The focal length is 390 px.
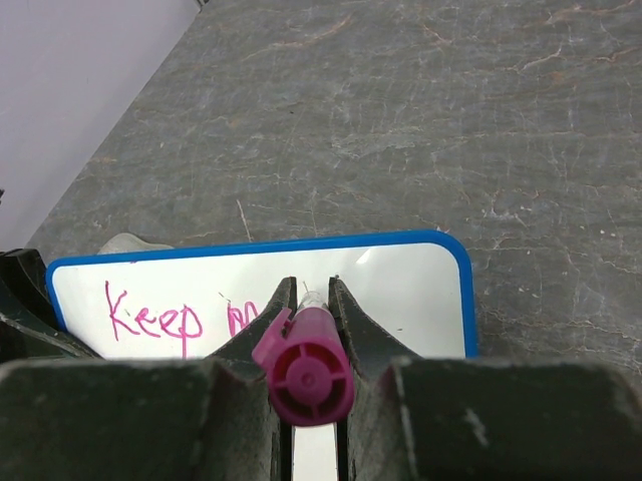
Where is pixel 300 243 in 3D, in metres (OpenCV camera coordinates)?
(-0.011, 0.001, 0.224)

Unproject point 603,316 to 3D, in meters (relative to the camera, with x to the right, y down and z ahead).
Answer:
(0.205, 0.054, 0.279)

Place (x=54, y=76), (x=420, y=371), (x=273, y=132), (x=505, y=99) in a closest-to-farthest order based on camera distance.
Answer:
(x=420, y=371)
(x=505, y=99)
(x=273, y=132)
(x=54, y=76)

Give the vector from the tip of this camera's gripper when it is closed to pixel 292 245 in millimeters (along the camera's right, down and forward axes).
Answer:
(-13, -16, 76)

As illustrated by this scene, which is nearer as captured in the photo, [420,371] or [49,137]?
[420,371]

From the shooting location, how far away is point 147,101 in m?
0.658

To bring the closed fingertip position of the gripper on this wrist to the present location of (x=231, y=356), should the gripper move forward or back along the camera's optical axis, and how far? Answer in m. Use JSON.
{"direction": "back", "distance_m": 0.069}

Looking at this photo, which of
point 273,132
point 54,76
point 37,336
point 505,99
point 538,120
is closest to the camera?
point 37,336

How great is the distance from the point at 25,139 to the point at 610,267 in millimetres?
801

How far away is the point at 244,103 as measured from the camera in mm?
552

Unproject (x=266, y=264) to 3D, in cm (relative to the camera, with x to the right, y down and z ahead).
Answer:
(-3.1, 1.3, 23.1)

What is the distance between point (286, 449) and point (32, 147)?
762mm

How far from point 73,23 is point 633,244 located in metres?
0.814

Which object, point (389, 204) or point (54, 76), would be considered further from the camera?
point (54, 76)

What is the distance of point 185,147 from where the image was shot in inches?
22.08

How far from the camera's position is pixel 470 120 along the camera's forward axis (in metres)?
0.395

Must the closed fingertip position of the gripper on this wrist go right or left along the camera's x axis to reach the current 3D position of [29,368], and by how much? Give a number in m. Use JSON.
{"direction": "left", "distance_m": 0.024}

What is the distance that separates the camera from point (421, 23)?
48.4 cm

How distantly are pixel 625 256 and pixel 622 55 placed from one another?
206mm

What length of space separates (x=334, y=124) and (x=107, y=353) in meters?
0.334

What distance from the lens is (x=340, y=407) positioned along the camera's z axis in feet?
0.240

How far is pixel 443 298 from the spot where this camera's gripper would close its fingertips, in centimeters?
8.4

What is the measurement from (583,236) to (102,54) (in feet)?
2.552

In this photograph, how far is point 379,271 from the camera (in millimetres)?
208

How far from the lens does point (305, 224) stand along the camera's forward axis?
418 millimetres

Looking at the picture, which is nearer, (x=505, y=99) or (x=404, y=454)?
(x=404, y=454)

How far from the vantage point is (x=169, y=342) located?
271 millimetres
